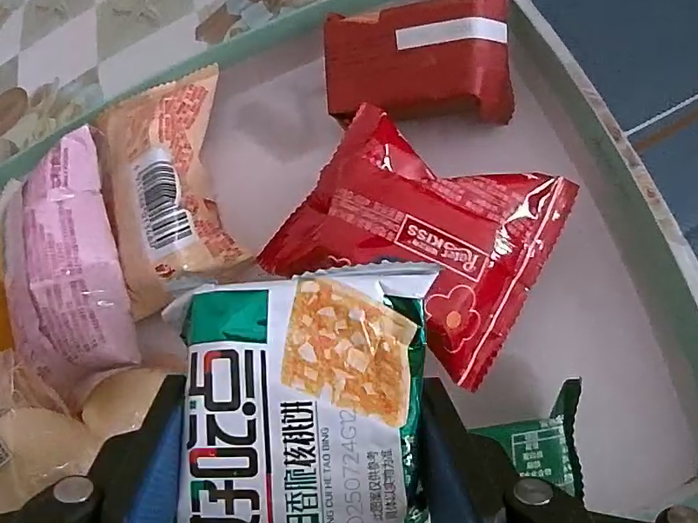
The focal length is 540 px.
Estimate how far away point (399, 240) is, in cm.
15.0
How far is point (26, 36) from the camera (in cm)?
31.7
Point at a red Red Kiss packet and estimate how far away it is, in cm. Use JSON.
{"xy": [375, 205], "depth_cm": 15.4}
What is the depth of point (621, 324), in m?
0.157
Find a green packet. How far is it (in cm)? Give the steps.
Position in the image: (303, 378)
Edges: (184, 421), (419, 417)
Span in the image = √((419 - 184)² + (421 - 417)²) = 235 px
Real span ≈ 4.5 cm
Depth = focal length × real span / span in the image = 540 × 4.5 / 235 = 10.3 cm
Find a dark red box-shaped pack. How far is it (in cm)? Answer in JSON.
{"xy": [434, 56], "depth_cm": 17.6}
